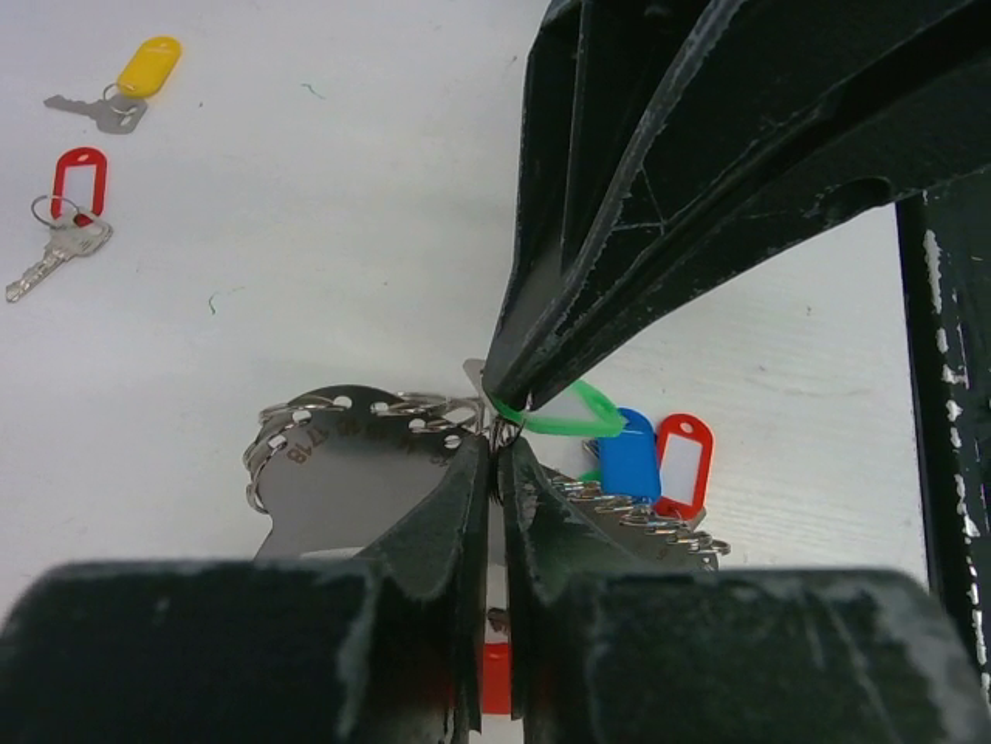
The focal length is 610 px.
Operator: In a mirror-image copy of the picture, is the silver key at (112,123) farther left than the red tag at (683,434)?
Robot: No
Operator: With the camera turned upside down around its lens axis, which side of the silver key at (112,123) would the red tag at (683,434) be on, right or left?
Robot: Left
